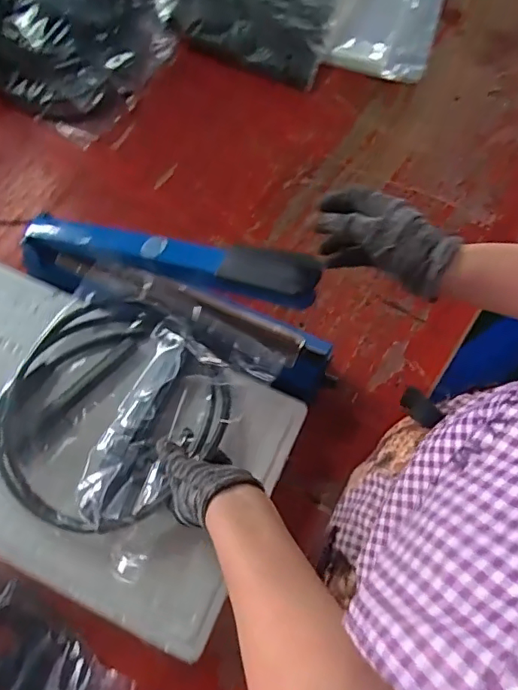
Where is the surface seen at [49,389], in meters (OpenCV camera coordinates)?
(-0.230, 0.050, 0.561)

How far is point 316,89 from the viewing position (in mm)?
819

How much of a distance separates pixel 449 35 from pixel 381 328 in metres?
0.511

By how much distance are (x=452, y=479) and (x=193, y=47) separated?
766 mm

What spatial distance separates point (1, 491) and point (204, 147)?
1.760ft

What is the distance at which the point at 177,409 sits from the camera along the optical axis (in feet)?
1.758

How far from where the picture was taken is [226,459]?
0.541 meters

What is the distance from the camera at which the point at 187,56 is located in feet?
2.638

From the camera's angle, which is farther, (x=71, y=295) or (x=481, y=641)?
(x=71, y=295)

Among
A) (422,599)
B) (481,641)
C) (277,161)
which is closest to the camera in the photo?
(481,641)

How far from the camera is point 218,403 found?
549mm

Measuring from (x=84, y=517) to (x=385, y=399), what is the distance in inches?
14.82

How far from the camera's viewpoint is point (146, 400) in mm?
546

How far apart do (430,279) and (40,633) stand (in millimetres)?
509

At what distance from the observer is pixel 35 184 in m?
0.746

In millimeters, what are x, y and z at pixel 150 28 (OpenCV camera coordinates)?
(-165, -473, 801)

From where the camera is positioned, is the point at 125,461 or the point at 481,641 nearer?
the point at 481,641

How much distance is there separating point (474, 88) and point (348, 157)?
241 millimetres

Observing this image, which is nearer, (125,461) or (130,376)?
(125,461)

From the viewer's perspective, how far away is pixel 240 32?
31.53 inches

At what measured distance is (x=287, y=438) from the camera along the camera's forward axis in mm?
572

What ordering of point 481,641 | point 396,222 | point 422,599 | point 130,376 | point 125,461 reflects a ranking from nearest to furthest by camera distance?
point 481,641 → point 422,599 → point 396,222 → point 125,461 → point 130,376

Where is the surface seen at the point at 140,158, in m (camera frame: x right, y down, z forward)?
(-0.170, -0.261, 0.746)
